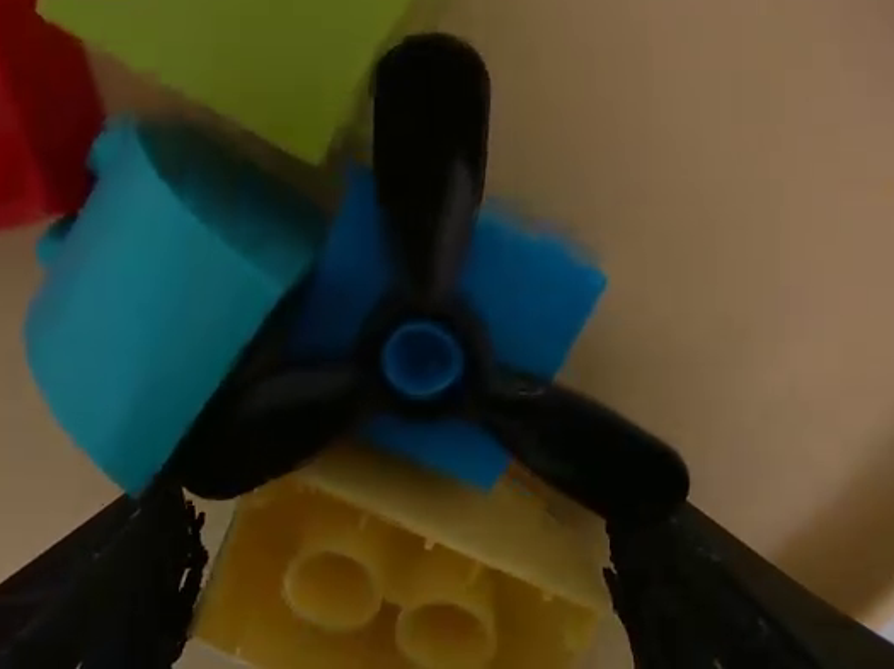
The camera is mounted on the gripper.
**Give the lateral move that would center the gripper on the blue block at (538, 293). (Unit: centimetres) Tell me briefly.**
Around 1.6cm right.

**Depth of the blue block at (538, 293) from the viewer (centimetres)? Tell me briefly.**
Maybe 7.5cm.

**What is the fingertip distance to the yellow block at (387, 550) (centimetres)? Answer in a sentence.**
That's about 1.2cm.

